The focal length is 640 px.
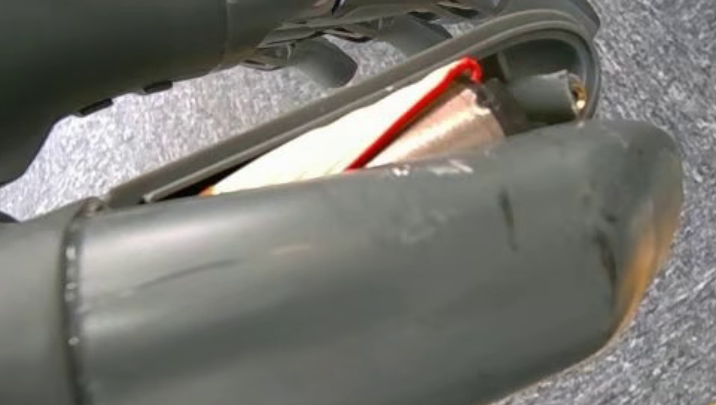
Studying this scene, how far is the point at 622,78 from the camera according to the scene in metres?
0.598

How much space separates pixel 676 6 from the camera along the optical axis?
0.581 meters

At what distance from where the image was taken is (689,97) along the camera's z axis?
0.551 m

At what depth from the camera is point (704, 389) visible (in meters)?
0.486

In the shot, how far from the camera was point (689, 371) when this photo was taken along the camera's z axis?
0.497m

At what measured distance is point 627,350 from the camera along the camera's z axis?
53.3cm
